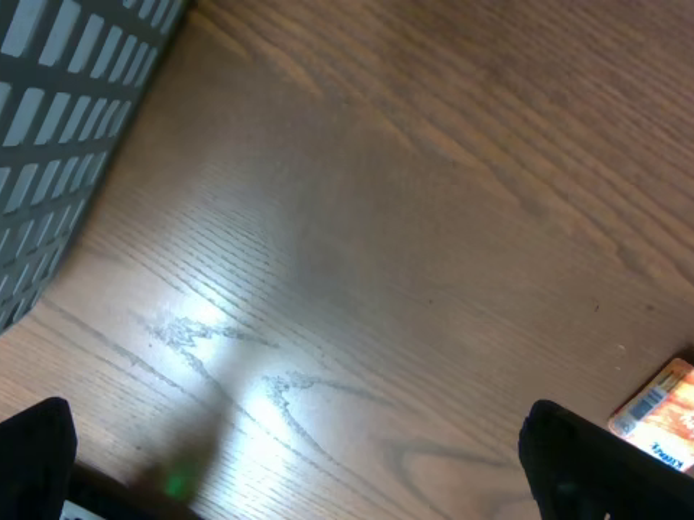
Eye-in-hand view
side offset the orange wafer bar (millimeters; positive means right): 287
the orange wafer bar camera depth (millimeters): 344
